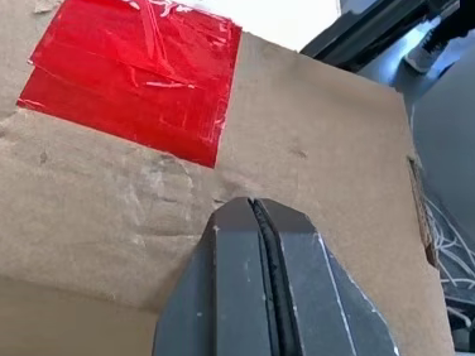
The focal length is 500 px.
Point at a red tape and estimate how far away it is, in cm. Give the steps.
Position in the image: (134, 66)
Opposite edges: (44, 35), (229, 95)
Size in the image = sqrt((229 - 44)^2 + (95 - 35)^2) = 194 px
Physical size: about 4.8 cm
Depth = focal length * physical size / size in the image = 500 * 4.8 / 194 = 12.4 cm
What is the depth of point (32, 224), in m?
0.092
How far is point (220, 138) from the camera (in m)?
0.121
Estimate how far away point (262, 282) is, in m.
0.068
